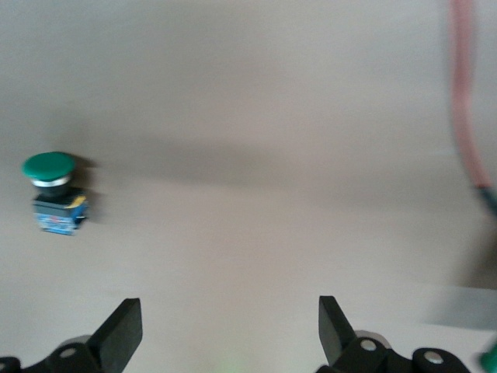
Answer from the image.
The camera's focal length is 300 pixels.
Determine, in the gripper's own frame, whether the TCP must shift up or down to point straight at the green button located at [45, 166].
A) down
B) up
B) up
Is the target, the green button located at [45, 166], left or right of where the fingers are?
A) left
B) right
A) left
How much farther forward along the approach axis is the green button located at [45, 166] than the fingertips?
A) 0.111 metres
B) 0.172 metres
A) 0.111 metres
